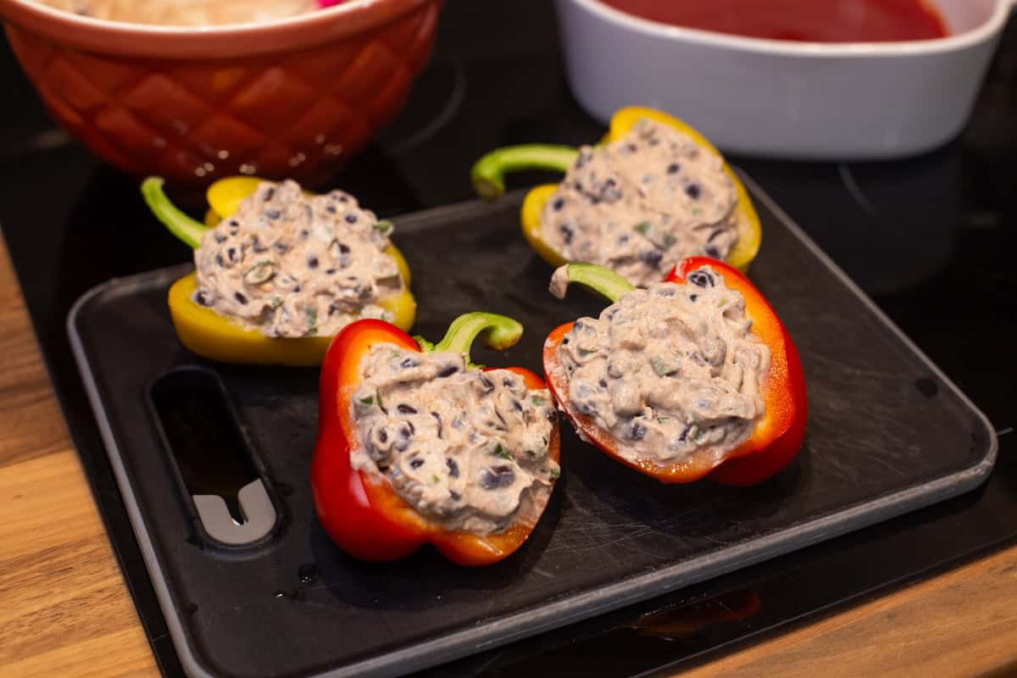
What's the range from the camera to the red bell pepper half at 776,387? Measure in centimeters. 59.0 centimetres.
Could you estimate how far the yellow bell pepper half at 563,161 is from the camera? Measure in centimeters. Roughly 69.7 centimetres.
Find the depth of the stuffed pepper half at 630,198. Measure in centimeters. Approximately 66.7 centimetres.
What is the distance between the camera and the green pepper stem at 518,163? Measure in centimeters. Depth: 70.1 centimetres.
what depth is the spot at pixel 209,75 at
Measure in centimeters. It's 66.1 centimetres away.
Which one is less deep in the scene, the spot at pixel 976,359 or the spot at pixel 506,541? It looks like the spot at pixel 506,541 is nearer.
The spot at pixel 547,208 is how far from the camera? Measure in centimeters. Roughly 68.6 centimetres from the viewpoint.
